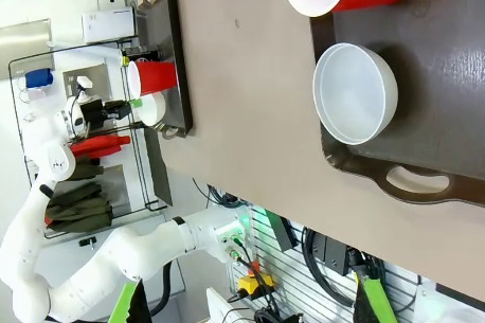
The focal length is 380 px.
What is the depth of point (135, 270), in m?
0.99
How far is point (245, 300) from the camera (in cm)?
123.0
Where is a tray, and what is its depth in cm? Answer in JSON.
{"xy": [454, 42], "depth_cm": 32.2}
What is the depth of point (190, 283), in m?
4.18
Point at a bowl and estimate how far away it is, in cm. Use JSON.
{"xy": [353, 84], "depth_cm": 45.1}
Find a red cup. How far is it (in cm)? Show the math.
Location: (148, 76)
Opposite edges: (150, 61), (154, 92)
Apparent size = sqrt((154 - 150)^2 + (92 - 61)^2) = 31 px
Actual size ≈ 7.8 cm
Distance = focal length * actual size / apparent size = 380 * 7.8 / 31 = 95.6 cm
